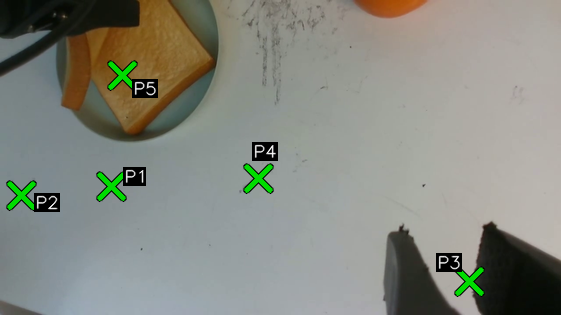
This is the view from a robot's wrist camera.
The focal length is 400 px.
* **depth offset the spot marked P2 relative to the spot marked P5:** 61 mm
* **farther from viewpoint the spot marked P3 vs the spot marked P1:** the spot marked P1
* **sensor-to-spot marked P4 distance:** 387 mm
